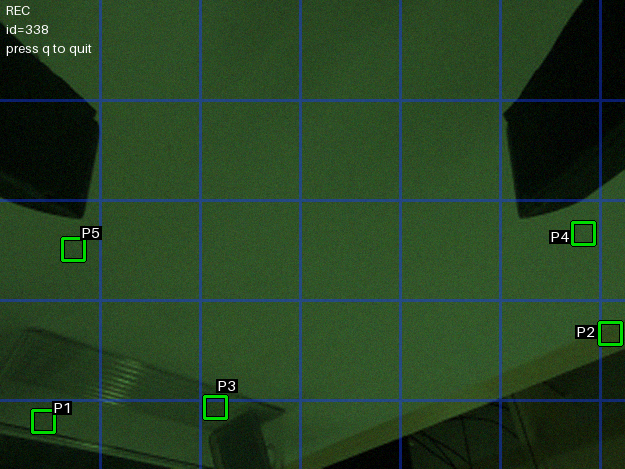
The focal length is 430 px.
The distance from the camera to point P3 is 0.431 metres.
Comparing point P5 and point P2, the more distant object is point P2.
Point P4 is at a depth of 0.266 metres.
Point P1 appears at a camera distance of 0.327 metres.
